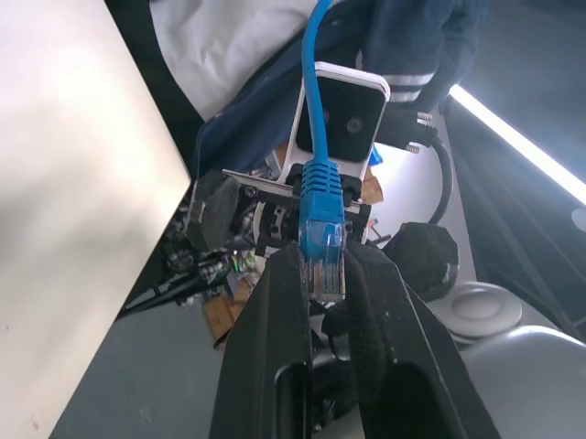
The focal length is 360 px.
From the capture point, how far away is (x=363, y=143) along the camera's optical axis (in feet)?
0.61

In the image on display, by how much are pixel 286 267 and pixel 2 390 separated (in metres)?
0.20

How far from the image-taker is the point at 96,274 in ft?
0.97

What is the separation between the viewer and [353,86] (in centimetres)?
17.3

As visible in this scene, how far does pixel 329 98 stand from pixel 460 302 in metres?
0.20

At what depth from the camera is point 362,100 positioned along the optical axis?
0.18 meters

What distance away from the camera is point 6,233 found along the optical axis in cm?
21.5

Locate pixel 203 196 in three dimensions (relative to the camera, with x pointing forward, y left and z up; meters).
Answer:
(0.140, 0.035, 0.010)

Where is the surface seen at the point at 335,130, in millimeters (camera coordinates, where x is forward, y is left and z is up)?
(186, -22, 47)

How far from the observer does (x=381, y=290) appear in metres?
0.07

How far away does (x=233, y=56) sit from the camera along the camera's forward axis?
0.55 meters

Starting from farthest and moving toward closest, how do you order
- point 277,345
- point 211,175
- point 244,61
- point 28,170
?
point 244,61, point 28,170, point 211,175, point 277,345

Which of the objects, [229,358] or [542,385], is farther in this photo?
[542,385]

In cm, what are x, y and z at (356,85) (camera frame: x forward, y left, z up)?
(17.3, -3.0, 6.5)

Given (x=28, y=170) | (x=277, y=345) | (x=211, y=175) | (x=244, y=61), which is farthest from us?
(x=244, y=61)

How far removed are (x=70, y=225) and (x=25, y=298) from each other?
2.96 inches

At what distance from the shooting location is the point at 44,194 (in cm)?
25.7

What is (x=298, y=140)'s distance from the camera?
0.19 m

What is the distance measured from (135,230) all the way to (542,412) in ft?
1.24

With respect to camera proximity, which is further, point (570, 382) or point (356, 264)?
point (570, 382)

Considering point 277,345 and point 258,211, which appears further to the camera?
point 258,211

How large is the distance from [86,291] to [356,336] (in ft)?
0.88

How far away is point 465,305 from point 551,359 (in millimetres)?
69
